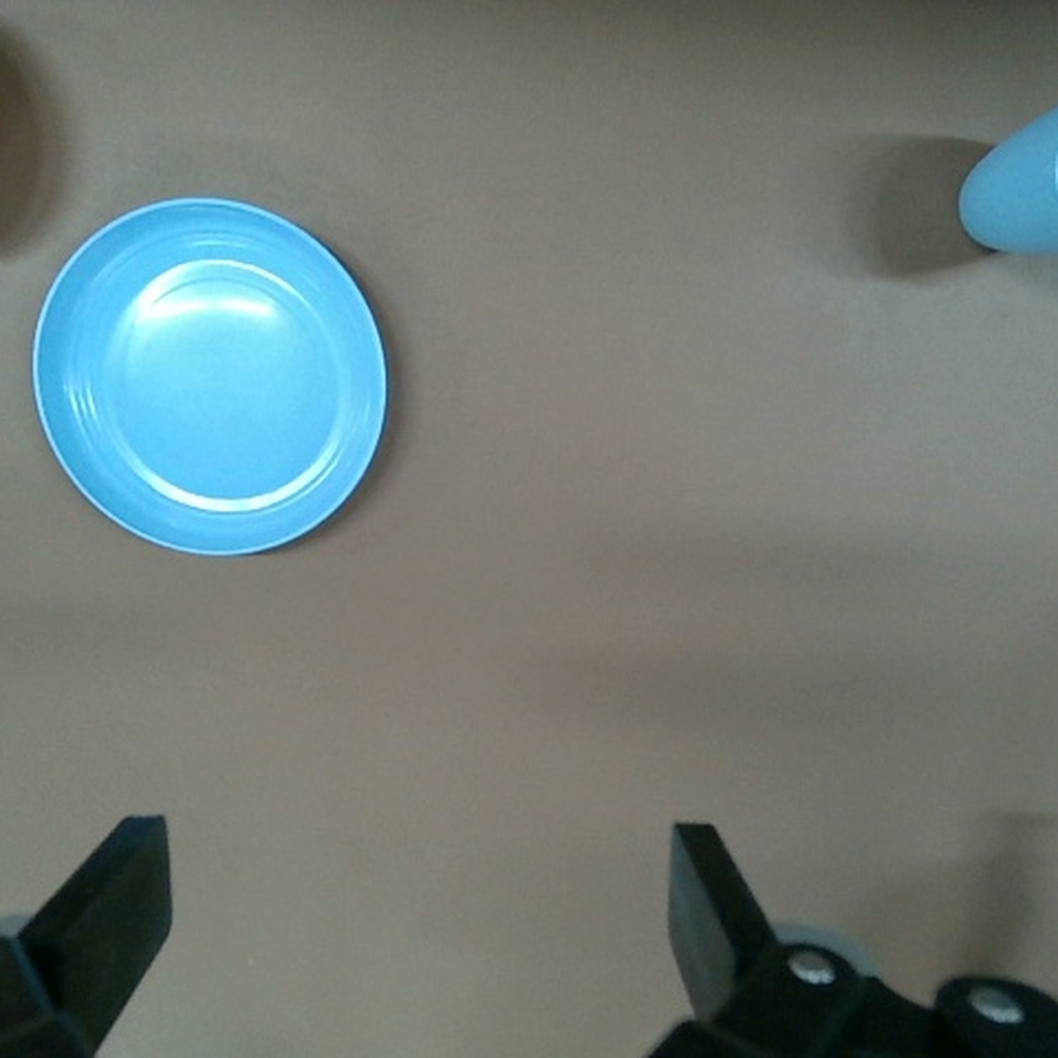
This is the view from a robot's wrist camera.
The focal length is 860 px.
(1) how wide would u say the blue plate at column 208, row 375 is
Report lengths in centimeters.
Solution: about 20.0 centimeters
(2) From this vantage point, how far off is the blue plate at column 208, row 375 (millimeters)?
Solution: about 498 millimeters
